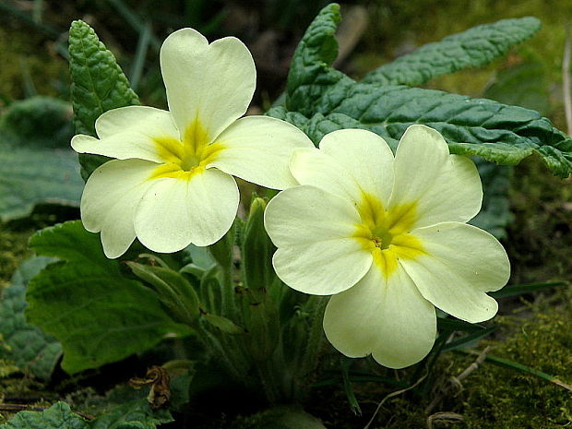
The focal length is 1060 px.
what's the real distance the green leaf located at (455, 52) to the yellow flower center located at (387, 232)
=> 5.3 centimetres
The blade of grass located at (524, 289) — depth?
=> 15.9 centimetres
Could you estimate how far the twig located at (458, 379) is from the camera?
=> 15.8 centimetres
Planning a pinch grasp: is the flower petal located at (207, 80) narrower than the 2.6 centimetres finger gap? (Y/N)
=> Y
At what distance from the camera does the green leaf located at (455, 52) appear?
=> 17.7 centimetres
